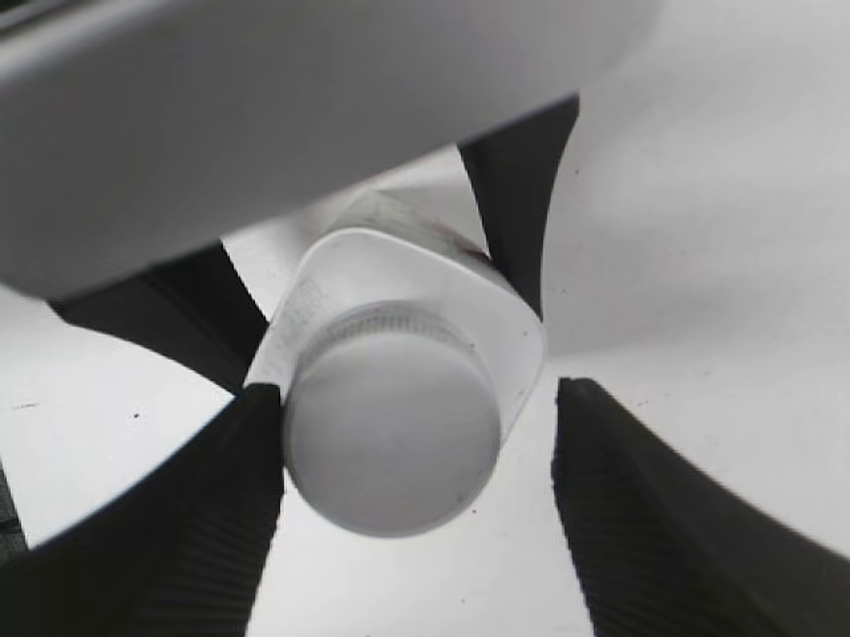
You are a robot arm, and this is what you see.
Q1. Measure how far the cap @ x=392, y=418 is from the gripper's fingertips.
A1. roughly 1.0 centimeters

